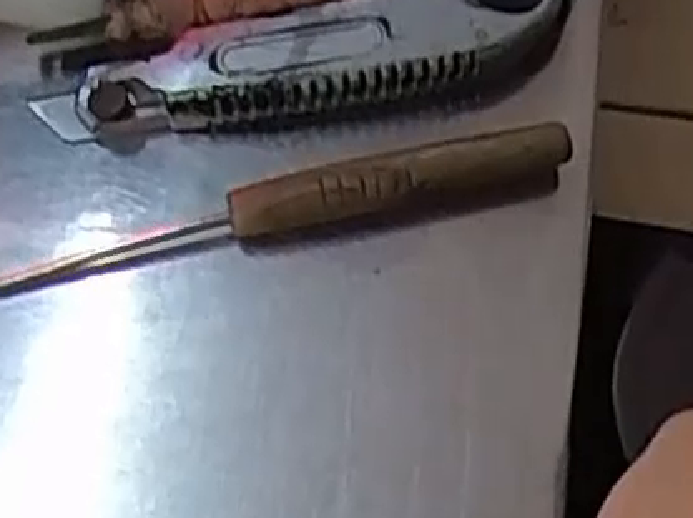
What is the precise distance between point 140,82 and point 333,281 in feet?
0.279

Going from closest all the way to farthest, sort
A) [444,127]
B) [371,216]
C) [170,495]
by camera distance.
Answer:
1. [170,495]
2. [371,216]
3. [444,127]

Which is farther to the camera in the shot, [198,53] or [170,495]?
[198,53]

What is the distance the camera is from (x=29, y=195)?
35.9 cm

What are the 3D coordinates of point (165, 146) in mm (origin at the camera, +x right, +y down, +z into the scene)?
(-56, -35, 365)

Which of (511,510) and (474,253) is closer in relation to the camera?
(511,510)

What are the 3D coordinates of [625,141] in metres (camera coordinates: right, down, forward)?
(0.328, -0.138, 1.384)

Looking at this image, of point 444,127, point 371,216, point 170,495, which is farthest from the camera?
point 444,127

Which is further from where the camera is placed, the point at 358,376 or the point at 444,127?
the point at 444,127

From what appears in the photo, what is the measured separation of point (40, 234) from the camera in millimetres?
353

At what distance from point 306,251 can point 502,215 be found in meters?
0.062

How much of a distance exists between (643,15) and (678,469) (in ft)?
4.433

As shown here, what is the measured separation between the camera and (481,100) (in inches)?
14.73

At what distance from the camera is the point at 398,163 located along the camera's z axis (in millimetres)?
341

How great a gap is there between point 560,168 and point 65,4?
164mm

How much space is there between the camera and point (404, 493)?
317 millimetres

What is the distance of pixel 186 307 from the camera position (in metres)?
0.337

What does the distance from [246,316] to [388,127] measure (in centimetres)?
8.2

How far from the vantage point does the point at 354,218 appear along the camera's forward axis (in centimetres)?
34.5

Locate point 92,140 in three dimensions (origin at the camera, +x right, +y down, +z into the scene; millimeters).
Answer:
(-78, -37, 363)

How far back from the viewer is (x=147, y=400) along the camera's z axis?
0.323 metres

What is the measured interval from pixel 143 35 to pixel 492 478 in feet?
0.571

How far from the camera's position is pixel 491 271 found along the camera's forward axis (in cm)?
35.4
